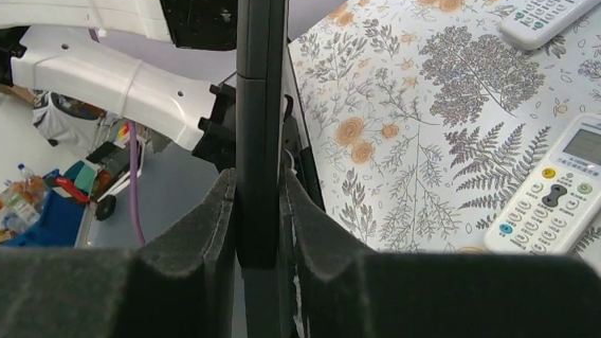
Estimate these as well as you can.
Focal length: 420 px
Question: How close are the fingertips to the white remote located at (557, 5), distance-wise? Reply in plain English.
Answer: Distance is 382 mm.

